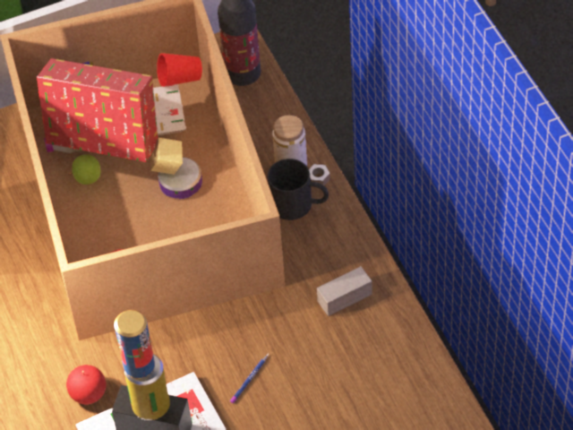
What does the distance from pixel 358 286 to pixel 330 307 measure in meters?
0.07

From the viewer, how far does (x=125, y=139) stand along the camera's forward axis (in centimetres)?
352.2

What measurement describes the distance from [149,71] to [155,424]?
88.7 centimetres

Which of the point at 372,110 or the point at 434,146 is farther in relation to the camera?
the point at 372,110

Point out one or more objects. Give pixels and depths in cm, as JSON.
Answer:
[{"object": "pen", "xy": [248, 380], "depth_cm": 333.9}, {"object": "box", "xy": [98, 109], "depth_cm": 349.8}]

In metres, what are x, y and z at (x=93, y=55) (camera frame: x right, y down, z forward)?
(-0.389, -0.322, 3.698)

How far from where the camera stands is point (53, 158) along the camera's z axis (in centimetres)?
368.7

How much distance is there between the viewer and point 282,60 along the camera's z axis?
4.76 m

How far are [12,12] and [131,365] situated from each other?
2.03 m

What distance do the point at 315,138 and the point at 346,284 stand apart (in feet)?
1.31

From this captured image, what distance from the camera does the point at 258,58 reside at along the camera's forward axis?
3755 millimetres

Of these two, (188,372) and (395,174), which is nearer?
(188,372)

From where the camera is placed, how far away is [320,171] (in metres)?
3.63

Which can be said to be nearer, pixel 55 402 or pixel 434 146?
pixel 55 402

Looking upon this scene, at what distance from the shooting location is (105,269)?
3.27 meters

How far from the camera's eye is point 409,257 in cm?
427.1

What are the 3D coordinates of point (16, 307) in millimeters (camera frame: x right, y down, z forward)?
(-510, 175, 3471)

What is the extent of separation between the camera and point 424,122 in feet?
12.44
